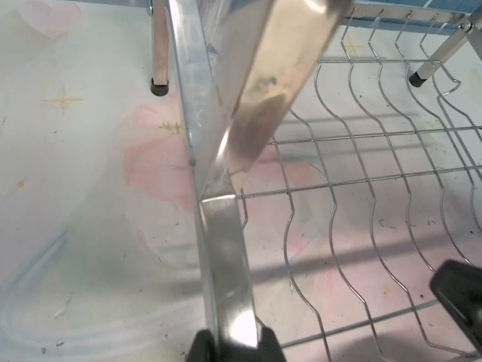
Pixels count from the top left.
From the end effector fingertips to the dish rack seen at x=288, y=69 it is 0.077 m.
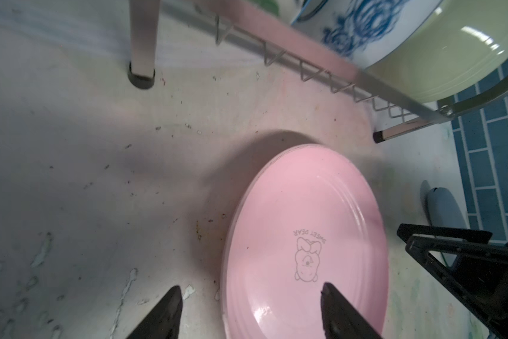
From the end effector fingertips to the pink plate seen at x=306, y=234 it is 0.120 m.
